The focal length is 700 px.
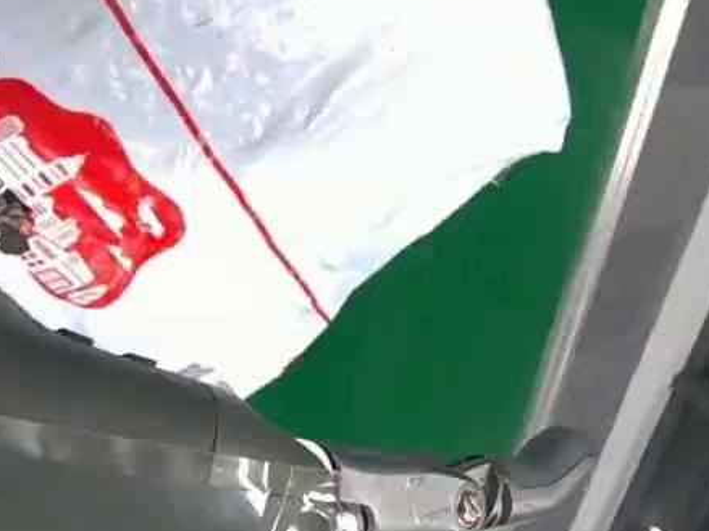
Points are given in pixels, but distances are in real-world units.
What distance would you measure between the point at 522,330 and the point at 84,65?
509 millimetres

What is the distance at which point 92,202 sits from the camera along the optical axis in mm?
308

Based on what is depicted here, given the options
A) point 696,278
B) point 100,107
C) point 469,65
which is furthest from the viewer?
point 696,278

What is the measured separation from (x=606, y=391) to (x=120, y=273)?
2.676m

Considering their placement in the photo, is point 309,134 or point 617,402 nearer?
point 309,134

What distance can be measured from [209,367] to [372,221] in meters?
0.127

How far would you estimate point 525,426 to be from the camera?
81.2cm

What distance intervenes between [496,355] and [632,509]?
3.048m

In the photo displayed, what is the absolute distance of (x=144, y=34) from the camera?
0.940ft

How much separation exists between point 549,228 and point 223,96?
39.1 cm

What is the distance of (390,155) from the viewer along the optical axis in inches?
15.62

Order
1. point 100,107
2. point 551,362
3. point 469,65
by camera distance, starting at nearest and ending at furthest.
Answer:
1. point 100,107
2. point 469,65
3. point 551,362

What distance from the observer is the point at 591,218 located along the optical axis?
669mm

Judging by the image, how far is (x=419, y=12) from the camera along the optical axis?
357 millimetres

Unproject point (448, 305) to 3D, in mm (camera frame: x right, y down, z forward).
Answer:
(80, 34, 585)

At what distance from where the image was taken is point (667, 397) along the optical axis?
9.514ft

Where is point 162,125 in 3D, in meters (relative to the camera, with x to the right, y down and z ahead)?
(-0.081, -0.060, 0.308)

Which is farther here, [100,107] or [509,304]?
[509,304]

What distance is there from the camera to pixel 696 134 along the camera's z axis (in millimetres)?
2154

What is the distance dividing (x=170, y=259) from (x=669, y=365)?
9.352 feet

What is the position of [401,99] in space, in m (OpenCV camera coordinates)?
(0.026, -0.090, 0.380)

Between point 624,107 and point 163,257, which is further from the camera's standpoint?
point 624,107

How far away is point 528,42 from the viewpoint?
0.417m
